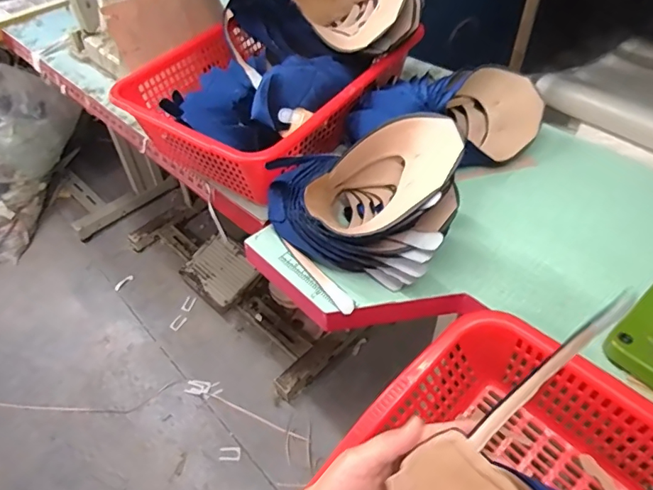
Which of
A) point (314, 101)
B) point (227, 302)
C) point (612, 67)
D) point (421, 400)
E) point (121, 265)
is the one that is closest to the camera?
point (421, 400)

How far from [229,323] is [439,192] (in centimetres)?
103.1

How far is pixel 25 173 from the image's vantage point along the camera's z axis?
150.9cm

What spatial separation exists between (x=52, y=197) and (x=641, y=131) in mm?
1887

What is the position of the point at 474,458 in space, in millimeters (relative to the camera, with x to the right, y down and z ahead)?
(108, 156, 358)

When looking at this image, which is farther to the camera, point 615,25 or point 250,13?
point 615,25

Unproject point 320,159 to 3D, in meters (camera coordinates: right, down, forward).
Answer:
(-0.008, -0.105, 0.594)

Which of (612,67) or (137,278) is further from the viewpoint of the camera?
(612,67)

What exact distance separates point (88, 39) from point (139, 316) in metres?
0.771

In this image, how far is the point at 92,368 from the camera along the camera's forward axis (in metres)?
1.331

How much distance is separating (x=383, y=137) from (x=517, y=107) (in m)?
0.272

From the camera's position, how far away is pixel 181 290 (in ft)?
4.774

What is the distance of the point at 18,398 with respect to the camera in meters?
1.282

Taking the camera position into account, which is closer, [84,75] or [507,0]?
[84,75]

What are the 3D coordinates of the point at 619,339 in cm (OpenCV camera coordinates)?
(29.0, 9.4, 49.4)

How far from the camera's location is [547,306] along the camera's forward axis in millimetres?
549

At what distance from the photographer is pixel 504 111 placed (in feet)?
2.319

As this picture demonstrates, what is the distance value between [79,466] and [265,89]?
102.5 centimetres

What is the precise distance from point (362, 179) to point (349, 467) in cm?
34.5

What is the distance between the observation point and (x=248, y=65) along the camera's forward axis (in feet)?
2.490

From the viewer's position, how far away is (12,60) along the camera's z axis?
1489 millimetres

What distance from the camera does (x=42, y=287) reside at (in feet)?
5.032

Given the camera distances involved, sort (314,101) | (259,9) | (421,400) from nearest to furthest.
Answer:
1. (421,400)
2. (314,101)
3. (259,9)
